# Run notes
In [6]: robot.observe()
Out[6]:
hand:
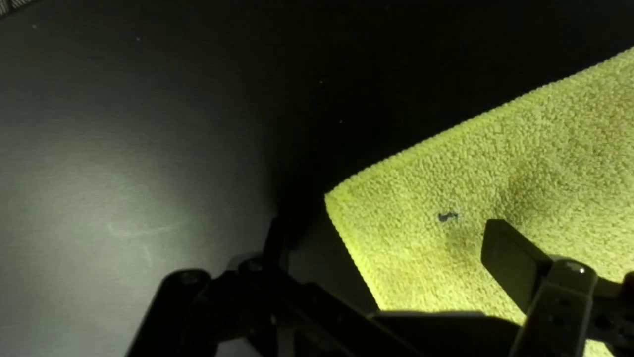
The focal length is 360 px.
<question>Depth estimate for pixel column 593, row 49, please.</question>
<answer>I'd say 5.7in.</answer>
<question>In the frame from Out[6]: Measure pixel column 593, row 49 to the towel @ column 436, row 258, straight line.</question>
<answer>My estimate is 4.1in.</answer>
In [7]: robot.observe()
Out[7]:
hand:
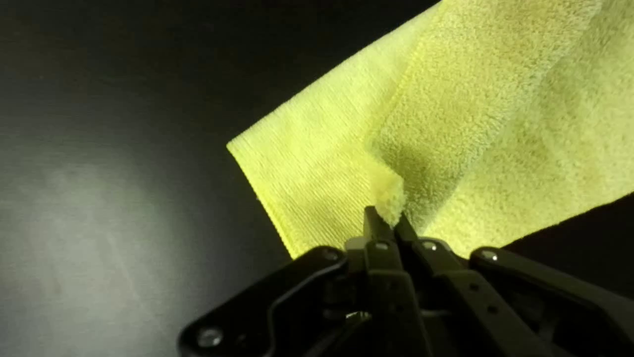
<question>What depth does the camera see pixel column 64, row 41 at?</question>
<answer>It's about 8.3in away.</answer>
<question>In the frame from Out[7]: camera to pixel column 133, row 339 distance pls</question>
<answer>I'd estimate 9.6in.</answer>
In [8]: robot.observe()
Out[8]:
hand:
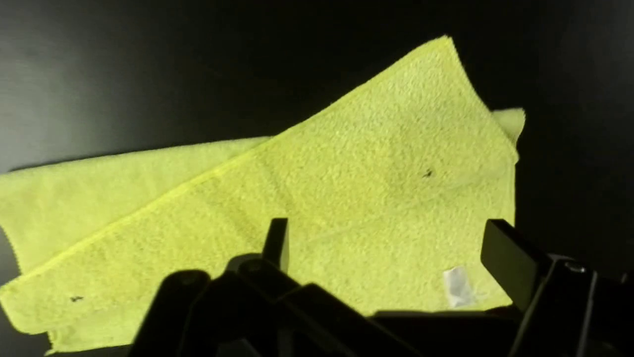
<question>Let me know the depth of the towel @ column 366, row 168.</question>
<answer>10.1in, roughly.</answer>
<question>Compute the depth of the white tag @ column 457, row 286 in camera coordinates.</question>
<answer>11.1in.</answer>
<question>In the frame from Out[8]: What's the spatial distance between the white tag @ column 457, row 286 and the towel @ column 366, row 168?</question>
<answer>Looks like 4.7in.</answer>
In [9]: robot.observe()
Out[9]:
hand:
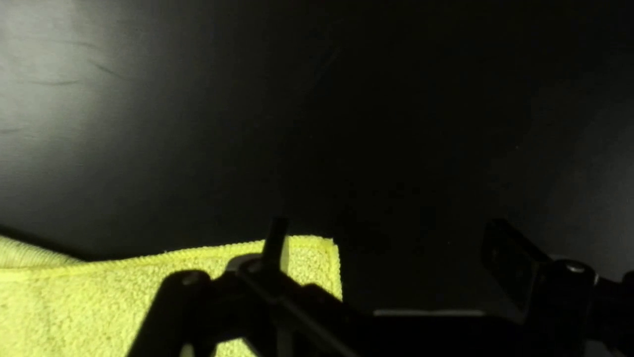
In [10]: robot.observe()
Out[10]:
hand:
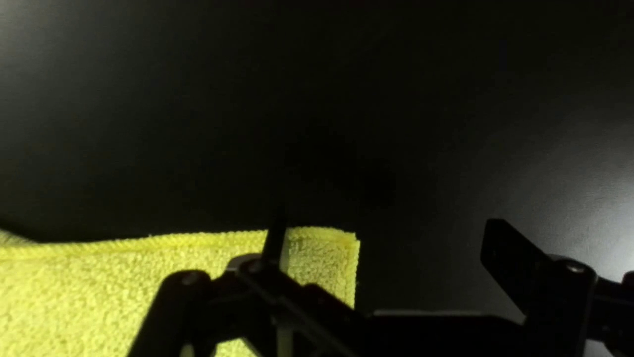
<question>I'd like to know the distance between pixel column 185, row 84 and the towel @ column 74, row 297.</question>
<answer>roughly 3.7in</answer>
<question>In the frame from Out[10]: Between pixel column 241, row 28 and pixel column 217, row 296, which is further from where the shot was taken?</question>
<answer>The more distant is pixel column 241, row 28.</answer>
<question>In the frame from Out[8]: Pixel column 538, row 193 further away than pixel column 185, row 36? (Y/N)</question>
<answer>Y.</answer>
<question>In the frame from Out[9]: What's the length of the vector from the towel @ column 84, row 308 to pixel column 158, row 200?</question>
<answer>Around 2.7in, point to point.</answer>
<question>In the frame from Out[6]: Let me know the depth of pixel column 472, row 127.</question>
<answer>It's about 5.9in away.</answer>
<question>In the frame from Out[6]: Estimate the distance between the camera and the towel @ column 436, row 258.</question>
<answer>6.4in from the camera.</answer>
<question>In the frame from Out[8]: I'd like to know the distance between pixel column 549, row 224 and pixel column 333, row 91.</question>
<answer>The distance is about 7.8in.</answer>
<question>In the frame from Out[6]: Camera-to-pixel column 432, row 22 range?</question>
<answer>5.4in.</answer>
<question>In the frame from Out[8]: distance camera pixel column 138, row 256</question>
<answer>Around 10.1in.</answer>
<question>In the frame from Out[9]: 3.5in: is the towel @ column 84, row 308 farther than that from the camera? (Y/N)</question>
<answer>Y.</answer>
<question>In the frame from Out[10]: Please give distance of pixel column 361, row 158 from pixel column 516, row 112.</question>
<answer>It comes to 3.0in.</answer>
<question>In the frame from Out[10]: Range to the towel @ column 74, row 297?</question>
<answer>I'd estimate 5.6in.</answer>
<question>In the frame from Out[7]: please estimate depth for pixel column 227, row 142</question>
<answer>8.9in, roughly.</answer>
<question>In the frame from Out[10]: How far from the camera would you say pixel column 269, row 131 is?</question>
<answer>5.9in.</answer>
